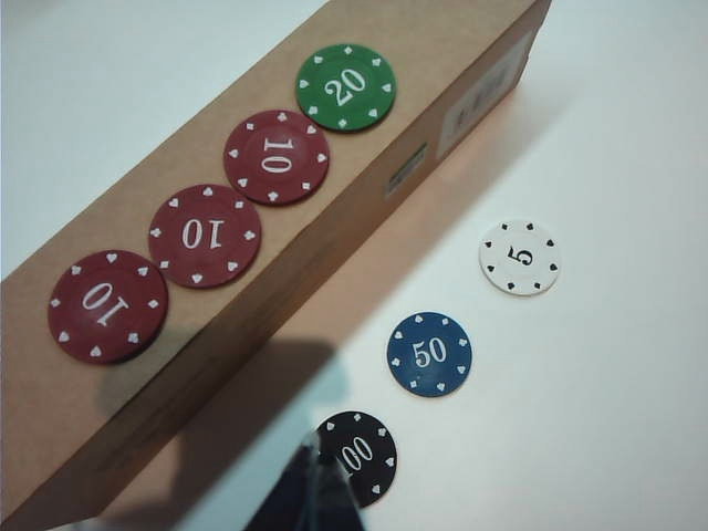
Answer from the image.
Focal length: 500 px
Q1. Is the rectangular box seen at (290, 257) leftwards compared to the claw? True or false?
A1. True

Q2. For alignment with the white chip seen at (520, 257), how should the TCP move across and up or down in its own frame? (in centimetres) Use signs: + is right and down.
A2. [8.4, 3.5]

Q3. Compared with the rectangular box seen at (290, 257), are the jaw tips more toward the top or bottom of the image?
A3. Bottom

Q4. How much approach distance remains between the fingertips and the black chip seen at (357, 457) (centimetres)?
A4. 8.5

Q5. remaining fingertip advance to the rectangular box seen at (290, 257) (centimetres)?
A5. 9.8

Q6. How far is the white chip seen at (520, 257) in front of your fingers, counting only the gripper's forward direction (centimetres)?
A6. 15.1

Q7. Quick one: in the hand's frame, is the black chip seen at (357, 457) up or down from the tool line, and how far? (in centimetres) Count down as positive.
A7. 9.7

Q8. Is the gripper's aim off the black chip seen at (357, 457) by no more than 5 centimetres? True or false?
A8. False

